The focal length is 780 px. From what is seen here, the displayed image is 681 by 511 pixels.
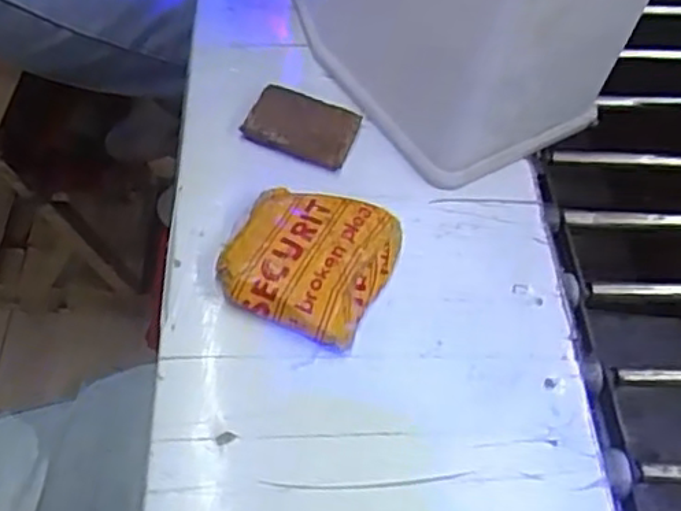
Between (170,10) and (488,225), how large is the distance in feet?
1.193

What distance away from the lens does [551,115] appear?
50.3 cm

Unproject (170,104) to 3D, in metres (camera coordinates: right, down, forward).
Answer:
(-0.223, -0.197, 0.990)

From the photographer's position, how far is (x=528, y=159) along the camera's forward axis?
52.6 cm

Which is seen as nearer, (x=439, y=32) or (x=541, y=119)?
(x=439, y=32)

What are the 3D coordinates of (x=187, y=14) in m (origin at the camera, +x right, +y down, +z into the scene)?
(-0.137, -0.216, 0.672)

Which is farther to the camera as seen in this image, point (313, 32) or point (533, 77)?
point (313, 32)

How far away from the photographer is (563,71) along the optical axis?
469mm

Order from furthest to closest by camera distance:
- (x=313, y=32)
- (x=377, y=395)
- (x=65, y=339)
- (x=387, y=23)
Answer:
(x=65, y=339)
(x=313, y=32)
(x=387, y=23)
(x=377, y=395)

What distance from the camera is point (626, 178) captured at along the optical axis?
0.641 m

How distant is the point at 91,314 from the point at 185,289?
90.7 cm

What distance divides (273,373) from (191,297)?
65 millimetres

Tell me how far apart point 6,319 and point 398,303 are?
1.025 meters

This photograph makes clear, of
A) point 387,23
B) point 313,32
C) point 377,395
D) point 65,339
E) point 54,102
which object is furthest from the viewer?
point 65,339

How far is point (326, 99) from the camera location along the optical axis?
53.5cm

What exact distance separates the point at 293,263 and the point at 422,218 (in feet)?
0.332

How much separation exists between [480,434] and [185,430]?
15.1cm

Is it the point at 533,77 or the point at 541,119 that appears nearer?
the point at 533,77

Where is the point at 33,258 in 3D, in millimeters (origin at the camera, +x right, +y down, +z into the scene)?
(-553, 6, 1353)

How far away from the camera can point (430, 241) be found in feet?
1.594

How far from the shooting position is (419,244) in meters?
0.483

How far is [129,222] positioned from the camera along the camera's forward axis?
145.4 cm

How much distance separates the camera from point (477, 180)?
50.7 cm
